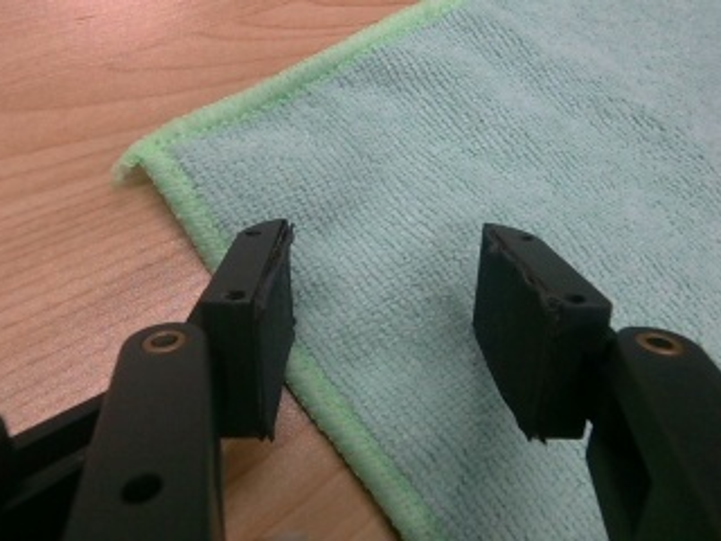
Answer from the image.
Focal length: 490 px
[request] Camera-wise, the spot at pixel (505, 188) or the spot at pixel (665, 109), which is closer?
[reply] The spot at pixel (505, 188).
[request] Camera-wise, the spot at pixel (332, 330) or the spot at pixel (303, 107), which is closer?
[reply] The spot at pixel (332, 330).
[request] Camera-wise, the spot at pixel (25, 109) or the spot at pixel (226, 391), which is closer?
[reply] The spot at pixel (226, 391).
